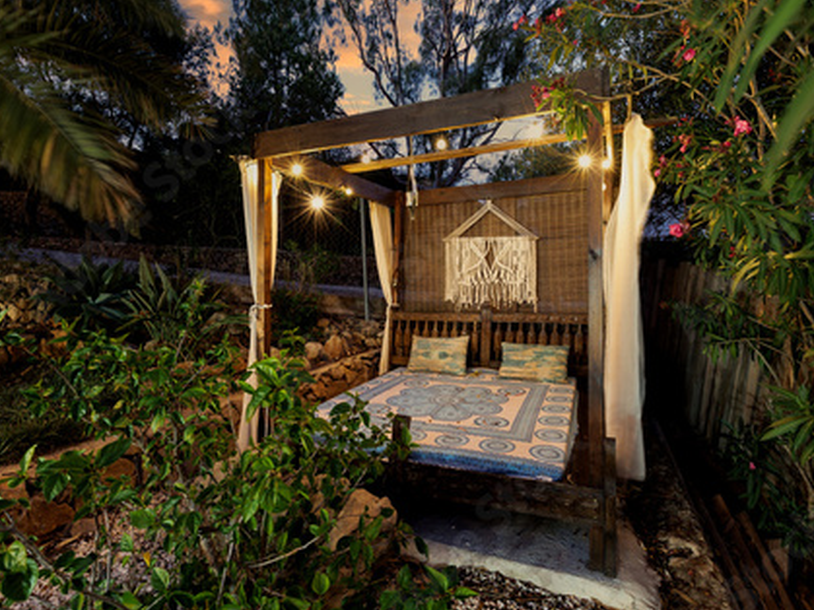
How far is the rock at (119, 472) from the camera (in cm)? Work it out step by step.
Edge pixels: (103, 473), (136, 473)
Real size ≈ 20.2 cm
Size in the image = 136 - 103 = 33 px
Focal length ≈ 410 px
Depth = focal length × real size / size in the image = 410 × 20.2 / 33 = 251.0 cm
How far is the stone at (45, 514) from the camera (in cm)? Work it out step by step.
Edge pixels: (15, 517), (73, 517)
Real size ≈ 29.0 cm
Size in the image = 73 - 15 = 58 px
Depth = focal length × real size / size in the image = 410 × 29.0 / 58 = 205.0 cm
